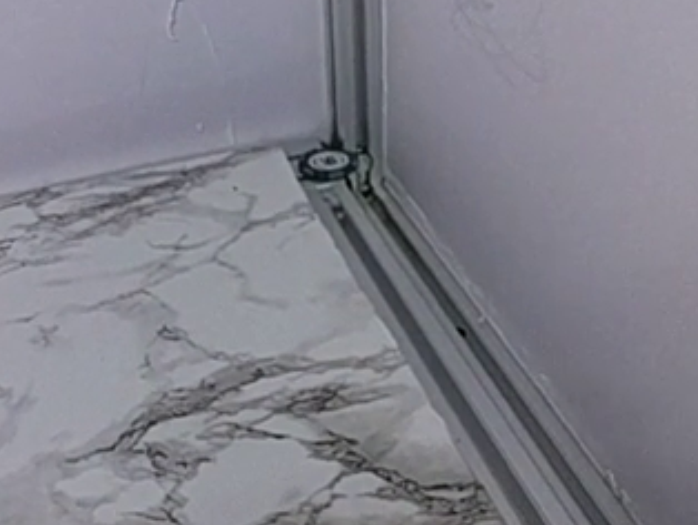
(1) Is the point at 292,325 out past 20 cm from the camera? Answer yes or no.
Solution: yes
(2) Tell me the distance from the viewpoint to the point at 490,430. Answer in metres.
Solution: 0.292
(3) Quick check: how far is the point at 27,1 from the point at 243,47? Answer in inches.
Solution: 5.6
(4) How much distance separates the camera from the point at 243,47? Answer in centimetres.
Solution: 48.3
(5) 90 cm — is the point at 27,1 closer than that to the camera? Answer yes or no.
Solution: yes
